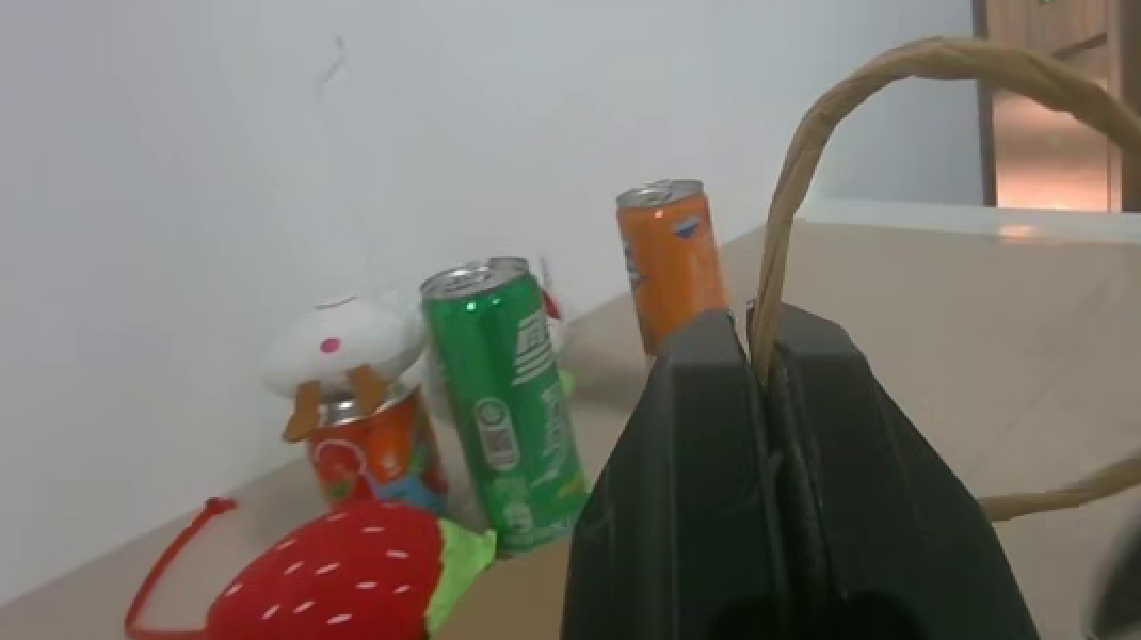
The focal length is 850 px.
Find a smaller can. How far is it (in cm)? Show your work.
Position in the image: (662, 214)
Endpoints: (630, 273), (718, 256)
Apparent size = sqrt((718 - 630)**2 + (273 - 256)**2) = 90 px
True size ~ 5.4 cm
Distance from the camera = focal length * true size / apparent size = 850 * 5.4 / 90 = 51.0 cm
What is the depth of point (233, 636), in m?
0.35
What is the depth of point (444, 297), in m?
0.40
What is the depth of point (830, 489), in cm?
6.3
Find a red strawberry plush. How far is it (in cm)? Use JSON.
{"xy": [355, 587], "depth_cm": 34.9}
